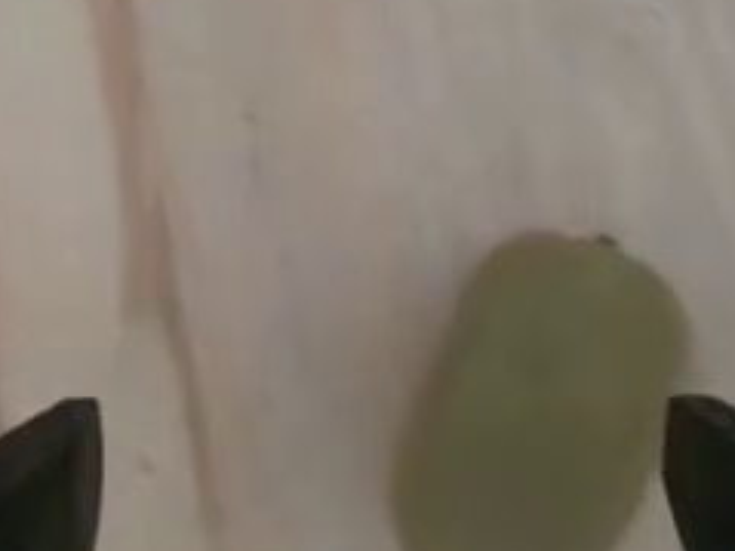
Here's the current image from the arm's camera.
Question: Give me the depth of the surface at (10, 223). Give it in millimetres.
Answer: Close to 224 mm.

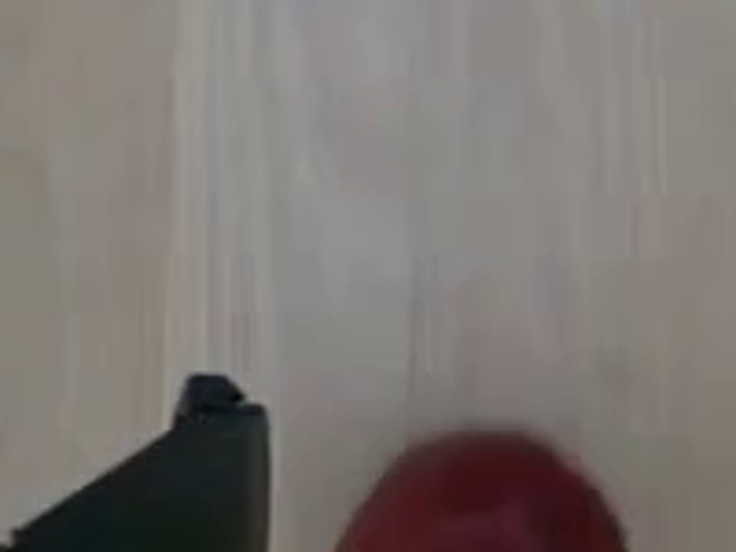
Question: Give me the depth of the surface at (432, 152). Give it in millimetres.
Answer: Close to 220 mm.

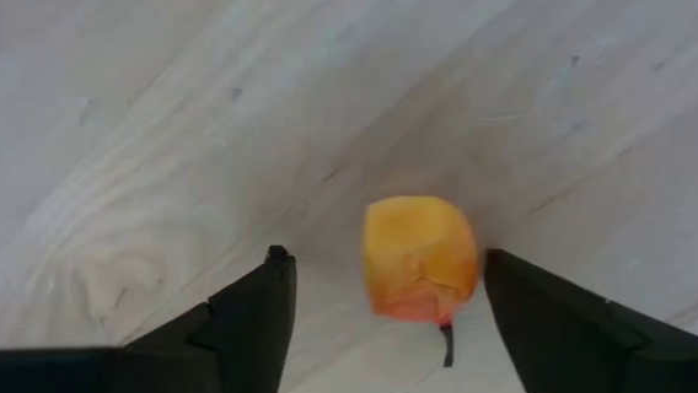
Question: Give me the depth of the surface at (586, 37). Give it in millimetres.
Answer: Close to 91 mm.

